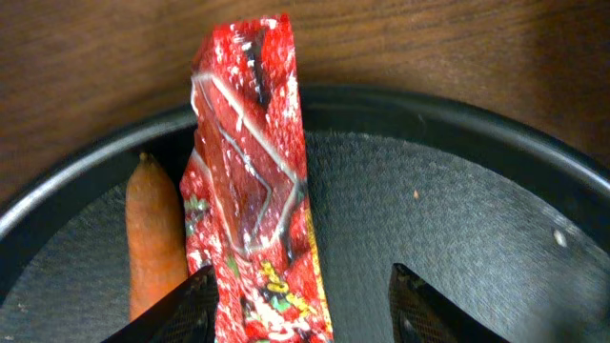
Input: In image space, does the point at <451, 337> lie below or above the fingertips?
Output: The point at <451, 337> appears below the fingertips in the frame.
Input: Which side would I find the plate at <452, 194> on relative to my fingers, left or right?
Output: Should be right.
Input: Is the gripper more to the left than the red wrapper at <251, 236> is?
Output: no
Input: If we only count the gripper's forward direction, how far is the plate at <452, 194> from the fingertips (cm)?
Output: Roughly 4.2 centimeters.
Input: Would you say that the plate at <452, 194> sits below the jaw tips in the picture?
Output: No.
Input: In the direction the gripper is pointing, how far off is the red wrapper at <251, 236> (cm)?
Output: Roughly 0.9 centimeters.
